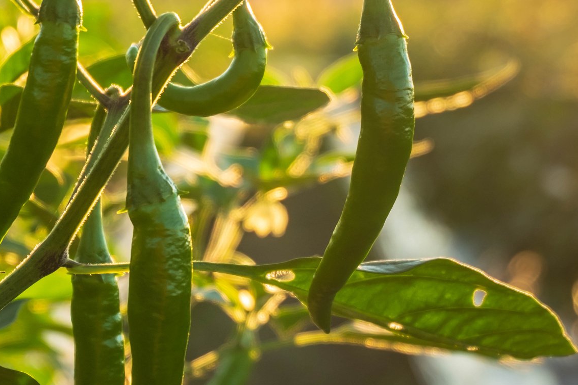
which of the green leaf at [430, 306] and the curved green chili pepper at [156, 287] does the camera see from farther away The green leaf
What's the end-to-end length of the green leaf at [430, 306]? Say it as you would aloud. Ten centimetres
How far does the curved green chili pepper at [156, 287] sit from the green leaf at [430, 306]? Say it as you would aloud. Nine centimetres
